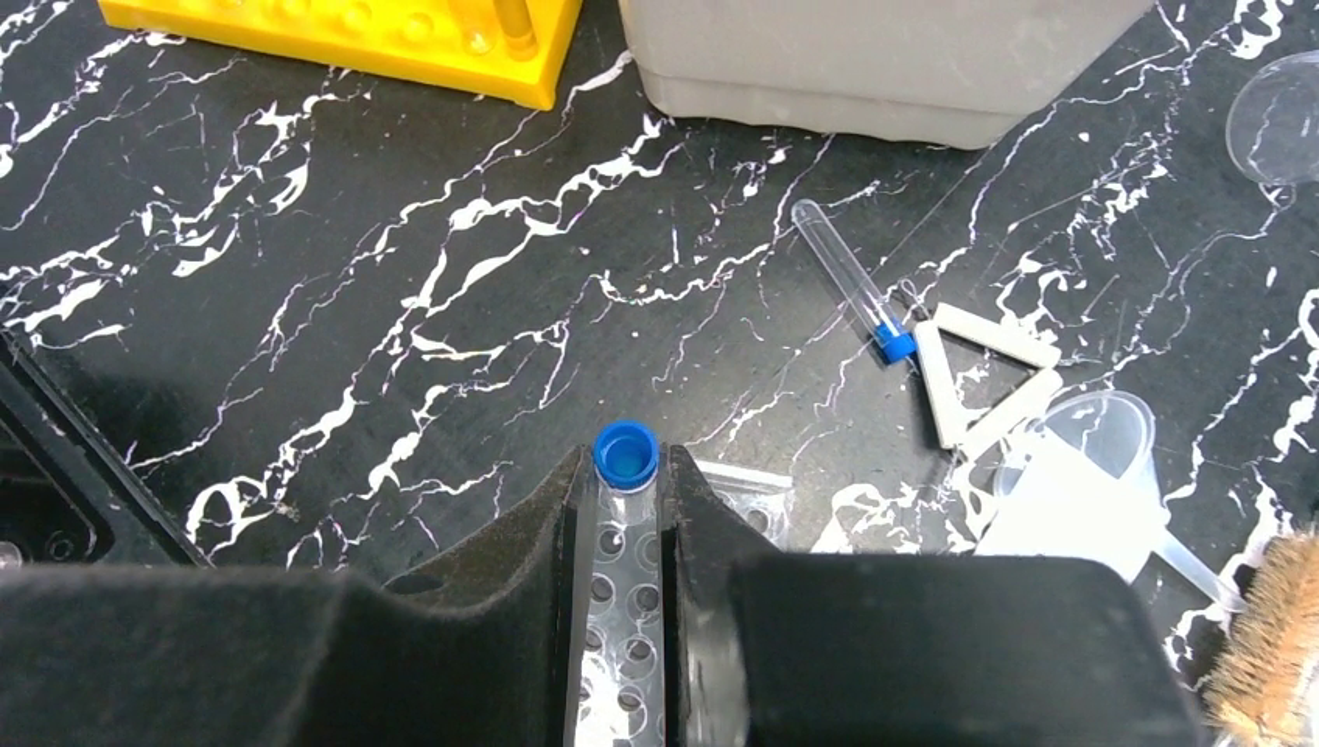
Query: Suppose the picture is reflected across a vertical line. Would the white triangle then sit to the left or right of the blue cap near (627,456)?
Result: Left.
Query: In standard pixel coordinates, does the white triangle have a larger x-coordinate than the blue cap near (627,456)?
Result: Yes.
